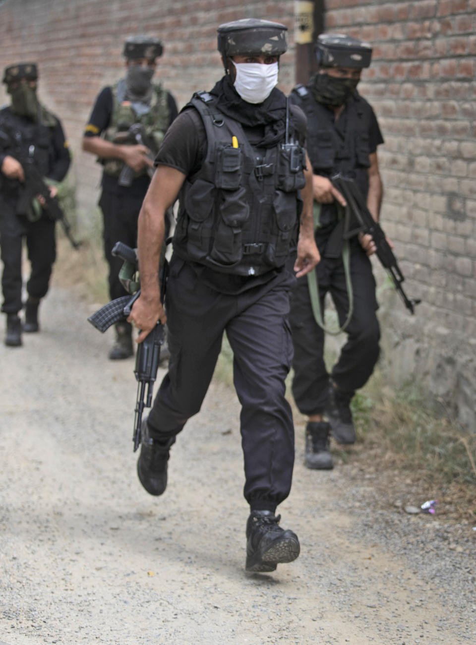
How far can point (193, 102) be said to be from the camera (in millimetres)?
6566

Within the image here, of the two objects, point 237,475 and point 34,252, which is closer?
point 237,475

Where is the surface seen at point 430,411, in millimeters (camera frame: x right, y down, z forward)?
(1062, 489, 9812)

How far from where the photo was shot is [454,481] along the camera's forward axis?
336 inches

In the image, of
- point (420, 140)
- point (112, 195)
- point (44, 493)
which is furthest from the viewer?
point (112, 195)

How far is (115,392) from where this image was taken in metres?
11.8

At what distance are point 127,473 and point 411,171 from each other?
2.59 m

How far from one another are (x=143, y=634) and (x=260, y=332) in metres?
1.39

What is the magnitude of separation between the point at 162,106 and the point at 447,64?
3.44 m

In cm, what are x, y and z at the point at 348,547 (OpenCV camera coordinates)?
(46, 94, 745)

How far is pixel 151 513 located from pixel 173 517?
0.13m

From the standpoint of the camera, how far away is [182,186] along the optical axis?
6695 mm

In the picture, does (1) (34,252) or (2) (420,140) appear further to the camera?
(1) (34,252)

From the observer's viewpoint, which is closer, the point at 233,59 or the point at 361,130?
the point at 233,59

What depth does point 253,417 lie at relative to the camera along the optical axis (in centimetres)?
653

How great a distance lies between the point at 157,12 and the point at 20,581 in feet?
37.6

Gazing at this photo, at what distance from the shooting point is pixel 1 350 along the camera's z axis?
1374cm

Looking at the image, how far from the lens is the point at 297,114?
701 centimetres

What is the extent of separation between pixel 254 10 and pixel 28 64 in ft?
5.81

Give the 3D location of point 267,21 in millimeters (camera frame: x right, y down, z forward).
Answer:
(106, -1100, 6504)

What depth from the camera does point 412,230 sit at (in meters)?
10.4

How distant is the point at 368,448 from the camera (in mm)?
9641

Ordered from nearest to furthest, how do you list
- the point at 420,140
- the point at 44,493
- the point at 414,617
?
the point at 414,617 < the point at 44,493 < the point at 420,140
